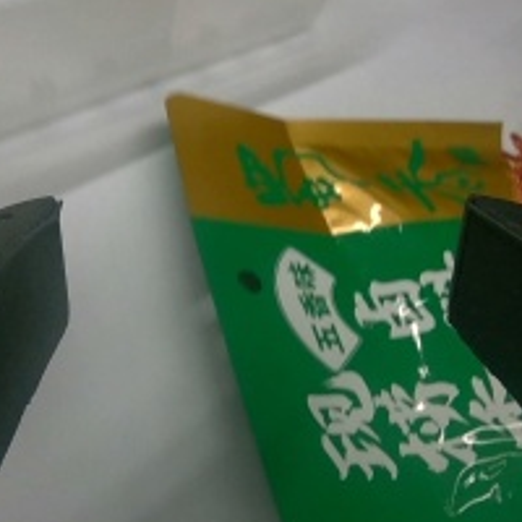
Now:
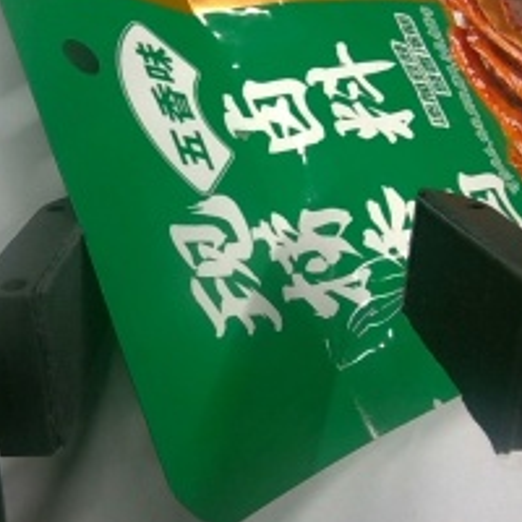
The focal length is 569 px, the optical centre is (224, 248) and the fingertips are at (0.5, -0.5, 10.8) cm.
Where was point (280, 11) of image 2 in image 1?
[398, 229]
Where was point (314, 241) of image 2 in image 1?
[427, 408]
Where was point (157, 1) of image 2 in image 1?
[305, 229]
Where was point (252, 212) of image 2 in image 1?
[375, 384]
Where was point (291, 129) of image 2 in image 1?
[407, 319]
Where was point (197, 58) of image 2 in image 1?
[333, 267]
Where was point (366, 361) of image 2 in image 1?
[475, 510]
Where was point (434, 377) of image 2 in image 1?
out of view
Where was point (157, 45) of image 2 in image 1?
[304, 262]
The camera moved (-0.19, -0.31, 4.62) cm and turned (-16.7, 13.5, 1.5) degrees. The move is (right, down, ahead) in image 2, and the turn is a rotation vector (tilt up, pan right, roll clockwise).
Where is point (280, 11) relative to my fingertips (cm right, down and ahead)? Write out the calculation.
In image 1: (398, 229)
Lens distortion: small
With the camera's turn undone = (398, 229) rotated by (16.7, -13.5, -1.5) degrees = (261, 57)
Disparity in y = 57 - 11 = 46 px
Pixels from centre = 57 - 248 = -191 px
Depth = (focal length · move down - pixels from centre · move ahead) / disparity = (569 · (-0.31) - (-191) · 4.62) / 46 = (-176.39 - (-882.42)) / 46 = 706.03 / 46 = 15.3 cm
Right of the camera = (x - centre x) · depth / focal length = (280 - 224) · 15.3 / 569 = 1.5 cm
Down from the camera = (y - centre y) · depth / focal length = (11 - 248) · 15.3 / 569 = -6.4 cm
Offset = (right, down, depth) - fingertips = (1.5, -6.4, 15.3) - (0.5, -0.5, 10.8) = (1.0, -5.9, 4.5) cm
Between the fingers? no
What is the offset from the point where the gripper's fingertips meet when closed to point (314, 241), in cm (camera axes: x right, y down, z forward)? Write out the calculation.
In image 1: (427, 408)
Lens distortion: small
With the camera's turn undone = (427, 408) rotated by (16.7, -13.5, -1.5) degrees = (282, 231)
Disparity in x = 282 - 314 = -32 px
Pixels from centre = 282 - 224 = 58 px
Depth = (focal length · move right - pixels from centre · move ahead) / disparity = (569 · (-0.19) - 58 · 4.62) / (-32) = (-108.11 - 267.96) / (-32) = -376.07 / (-32) = 11.8 cm
Right of the camera = (x - centre x) · depth / focal length = (314 - 224) · 11.8 / 569 = 1.9 cm
Down from the camera = (y - centre y) · depth / focal length = (241 - 248) · 11.8 / 569 = -0.1 cm
Offset = (right, down, depth) - fingertips = (1.9, -0.1, 11.8) - (0.5, -0.5, 10.8) = (1.4, 0.4, 1.0) cm
Between the fingers? maybe
